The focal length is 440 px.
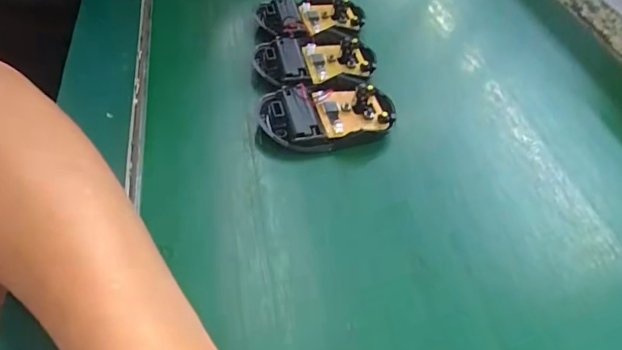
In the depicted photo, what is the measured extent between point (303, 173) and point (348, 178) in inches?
1.15

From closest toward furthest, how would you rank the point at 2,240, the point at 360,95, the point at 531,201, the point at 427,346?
the point at 2,240 < the point at 427,346 < the point at 531,201 < the point at 360,95

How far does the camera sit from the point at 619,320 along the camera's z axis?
235 millimetres

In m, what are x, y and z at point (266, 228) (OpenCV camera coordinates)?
(-0.026, 0.031, 0.254)

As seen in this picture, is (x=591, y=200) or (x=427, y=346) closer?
(x=427, y=346)

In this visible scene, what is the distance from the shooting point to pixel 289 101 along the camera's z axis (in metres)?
0.31

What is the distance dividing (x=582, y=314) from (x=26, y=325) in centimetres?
27.4

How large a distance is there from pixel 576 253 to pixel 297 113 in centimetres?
19.1

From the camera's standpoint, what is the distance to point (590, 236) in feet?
0.89

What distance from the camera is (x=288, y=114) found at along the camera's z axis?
0.970ft

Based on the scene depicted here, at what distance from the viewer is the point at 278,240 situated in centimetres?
25.0

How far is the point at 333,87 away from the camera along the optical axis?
1.068 ft

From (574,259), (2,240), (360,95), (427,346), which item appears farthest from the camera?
(360,95)

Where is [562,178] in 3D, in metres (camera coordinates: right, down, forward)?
(0.171, 0.003, 0.301)

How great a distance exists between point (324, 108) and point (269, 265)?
120 millimetres

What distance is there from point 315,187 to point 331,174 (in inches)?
0.61

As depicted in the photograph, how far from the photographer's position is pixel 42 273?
0.17 metres

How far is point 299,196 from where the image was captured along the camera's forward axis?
0.891 ft

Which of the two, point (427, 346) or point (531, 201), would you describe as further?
point (531, 201)

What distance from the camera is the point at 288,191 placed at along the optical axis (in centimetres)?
27.3

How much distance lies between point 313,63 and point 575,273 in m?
0.23

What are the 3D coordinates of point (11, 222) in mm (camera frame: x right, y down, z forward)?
(-123, 19, 181)

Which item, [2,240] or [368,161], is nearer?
[2,240]
